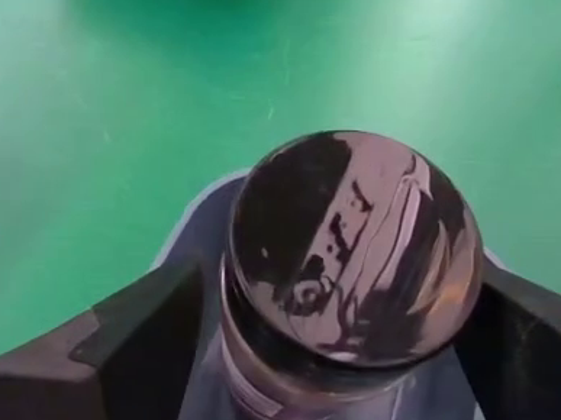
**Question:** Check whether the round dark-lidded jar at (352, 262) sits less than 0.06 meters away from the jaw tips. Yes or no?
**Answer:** yes

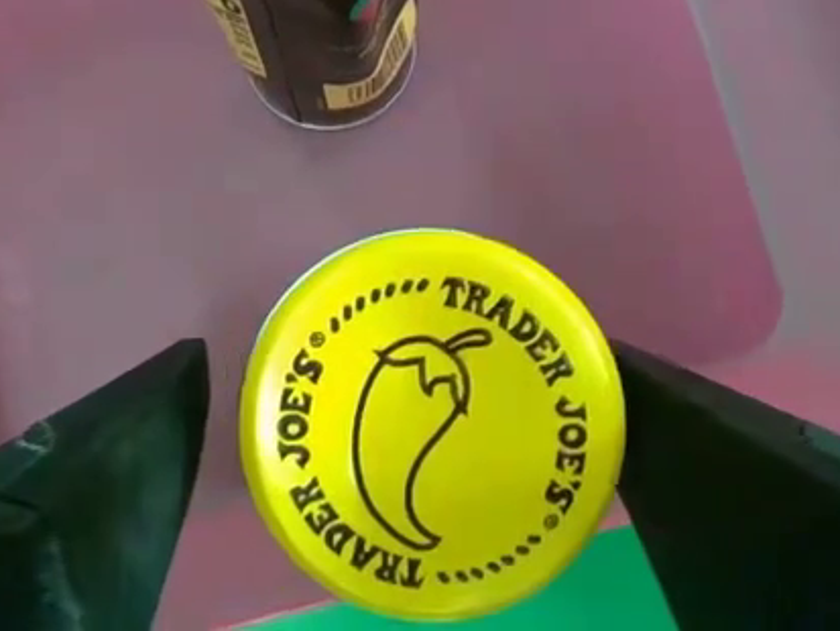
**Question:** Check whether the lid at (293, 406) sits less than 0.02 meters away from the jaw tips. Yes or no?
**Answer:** no

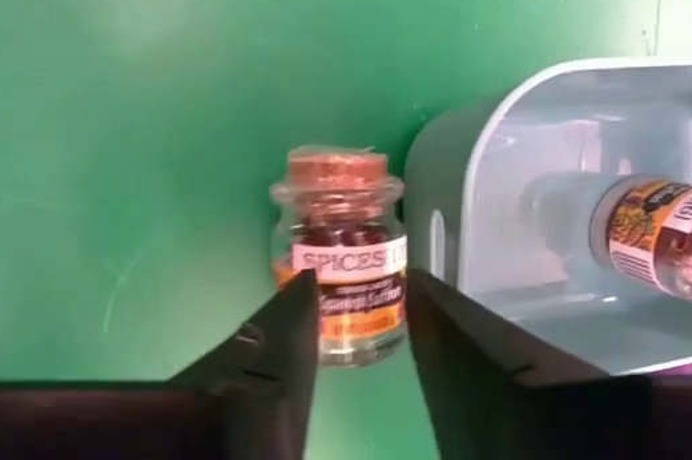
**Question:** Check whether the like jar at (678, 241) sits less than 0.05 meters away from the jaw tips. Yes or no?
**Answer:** no

